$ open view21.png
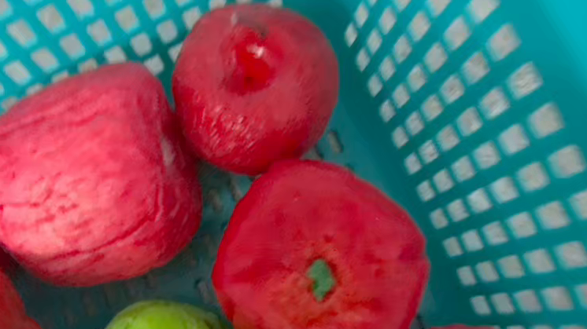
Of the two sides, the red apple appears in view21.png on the left.
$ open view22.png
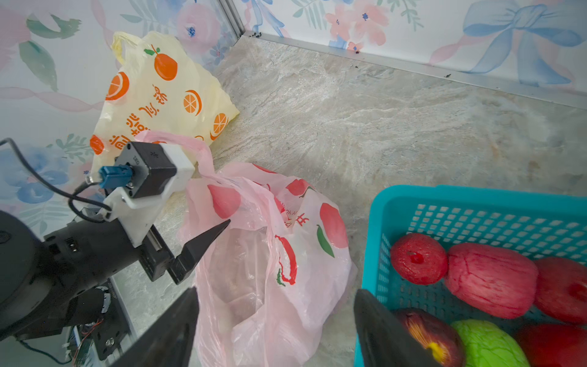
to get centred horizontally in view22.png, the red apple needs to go left.
